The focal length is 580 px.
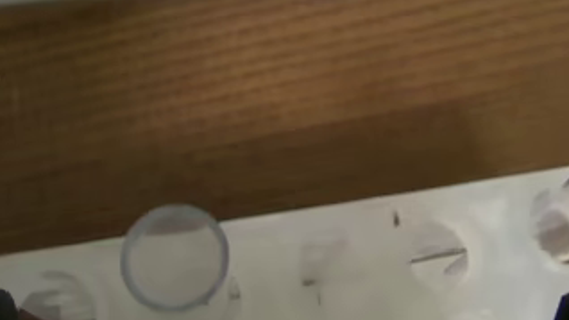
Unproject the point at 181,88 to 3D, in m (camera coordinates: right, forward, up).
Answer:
(-0.044, 0.248, 0.031)

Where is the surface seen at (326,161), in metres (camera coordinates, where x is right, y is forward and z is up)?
(0.018, 0.243, 0.000)

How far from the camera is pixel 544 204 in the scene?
145mm

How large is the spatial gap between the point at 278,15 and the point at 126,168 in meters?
0.100

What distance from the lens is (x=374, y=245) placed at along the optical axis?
0.449 ft

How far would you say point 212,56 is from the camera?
0.255 metres

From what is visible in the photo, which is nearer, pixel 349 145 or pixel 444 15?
pixel 349 145

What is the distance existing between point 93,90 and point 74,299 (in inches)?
5.30

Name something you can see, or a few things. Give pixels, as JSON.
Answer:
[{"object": "clear plastic rack", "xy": [399, 295]}]

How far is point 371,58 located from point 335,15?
28mm

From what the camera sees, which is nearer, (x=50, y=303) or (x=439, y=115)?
(x=50, y=303)

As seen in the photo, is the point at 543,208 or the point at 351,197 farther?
the point at 351,197

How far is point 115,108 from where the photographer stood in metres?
0.241

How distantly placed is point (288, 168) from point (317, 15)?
80 millimetres

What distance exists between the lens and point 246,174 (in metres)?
0.236

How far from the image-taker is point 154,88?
0.246 meters

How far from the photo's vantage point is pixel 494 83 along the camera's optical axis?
269 millimetres

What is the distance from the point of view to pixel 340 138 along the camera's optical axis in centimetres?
24.8
